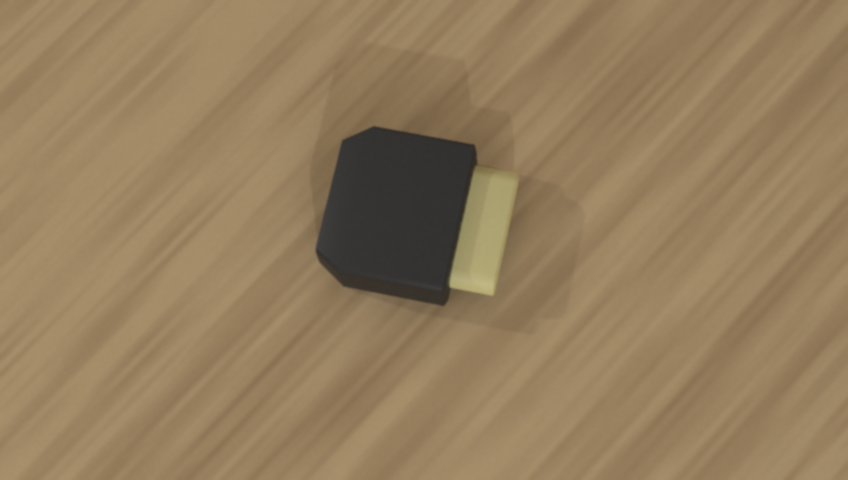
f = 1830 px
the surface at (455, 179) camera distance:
38.1 centimeters
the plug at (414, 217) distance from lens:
37.9 centimeters
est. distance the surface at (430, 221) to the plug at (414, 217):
0.3 centimeters
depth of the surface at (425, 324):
38.4 centimeters
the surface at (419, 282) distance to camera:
37.5 centimeters
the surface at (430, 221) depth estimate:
37.8 centimeters
